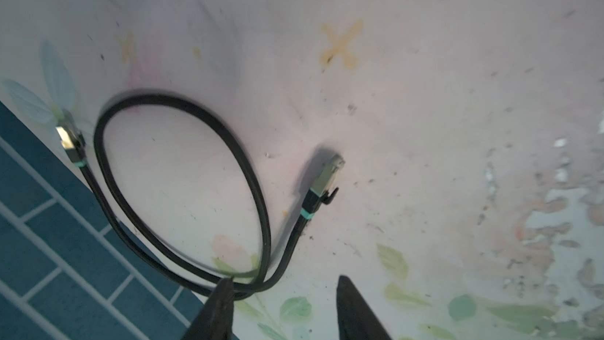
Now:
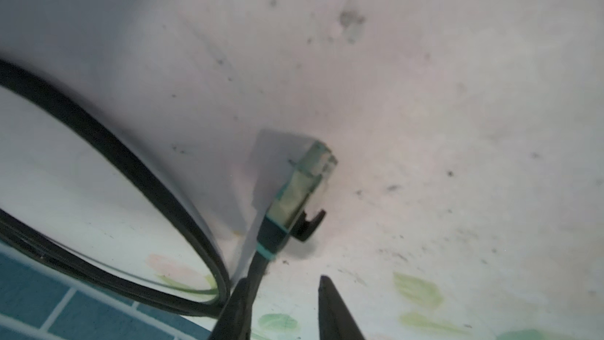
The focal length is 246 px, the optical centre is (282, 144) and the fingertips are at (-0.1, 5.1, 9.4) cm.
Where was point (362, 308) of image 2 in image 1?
[361, 282]
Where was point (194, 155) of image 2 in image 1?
[275, 159]
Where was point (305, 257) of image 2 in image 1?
[324, 232]
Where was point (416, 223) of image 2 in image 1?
[384, 203]
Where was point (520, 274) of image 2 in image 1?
[443, 241]
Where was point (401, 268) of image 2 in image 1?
[380, 239]
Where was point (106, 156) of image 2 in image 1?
[232, 154]
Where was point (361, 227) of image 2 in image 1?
[356, 206]
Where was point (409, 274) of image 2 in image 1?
[385, 244]
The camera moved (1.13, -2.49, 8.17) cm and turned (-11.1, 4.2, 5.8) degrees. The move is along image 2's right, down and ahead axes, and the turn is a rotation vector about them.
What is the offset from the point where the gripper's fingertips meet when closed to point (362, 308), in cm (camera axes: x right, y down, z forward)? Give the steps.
Match in image 1: (361, 282)
Lens distortion: small
With the camera's turn undone = (361, 282) rotated by (11.1, -4.2, -5.8) degrees = (346, 216)
Parallax in y = 216 - 308 = -92 px
Pixels from centre = 216 - 144 = 72 px
Depth = (focal length * move down - pixels from centre * move ahead) / parallax = (246 * (-2.49) - 72 * 8.17) / (-92) = (-612.54 - 588.24) / (-92) = -1200.78 / (-92) = 13.1 cm
Right of the camera: about 4.2 cm
Down from the camera: about 8.2 cm
Offset = (right, down, depth) - fingertips = (4.2, 8.2, 13.1) - (-0.1, 5.1, 9.4) = (4.3, 3.1, 3.7) cm
If I closed now, would that point be between the fingertips? no
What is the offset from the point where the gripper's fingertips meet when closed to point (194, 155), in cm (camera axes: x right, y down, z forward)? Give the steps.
Match in image 1: (275, 159)
Lens distortion: small
With the camera's turn undone = (275, 159) rotated by (11.1, -4.2, -5.8) degrees = (256, 113)
Parallax in x = 256 - 194 = 62 px
Pixels from centre = 256 - 282 = -26 px
Depth = (focal length * move right - pixels from centre * move ahead) / parallax = (246 * 1.13 - (-26) * 8.17) / 62 = (277.98 - (-212.42)) / 62 = 490.4 / 62 = 7.9 cm
Right of the camera = (x - centre x) * depth / focal length = (194 - 282) * 7.9 / 246 = -2.8 cm
Down from the camera = (y - centre y) * depth / focal length = (155 - 144) * 7.9 / 246 = 0.4 cm
Offset = (right, down, depth) - fingertips = (-2.8, 0.4, 7.9) - (-0.1, 5.1, 9.4) = (-2.7, -4.7, -1.5) cm
If I closed now, would that point be between the fingertips? no
